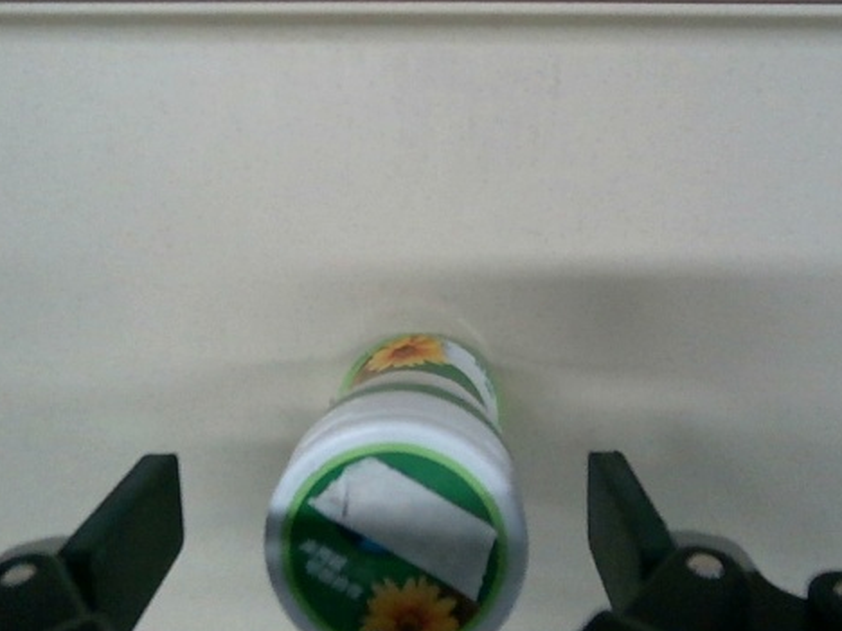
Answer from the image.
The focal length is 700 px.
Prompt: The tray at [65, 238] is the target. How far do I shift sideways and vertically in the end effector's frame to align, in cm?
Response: left 11.0 cm, up 3.8 cm

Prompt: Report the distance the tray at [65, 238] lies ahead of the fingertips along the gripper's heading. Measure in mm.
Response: 75 mm

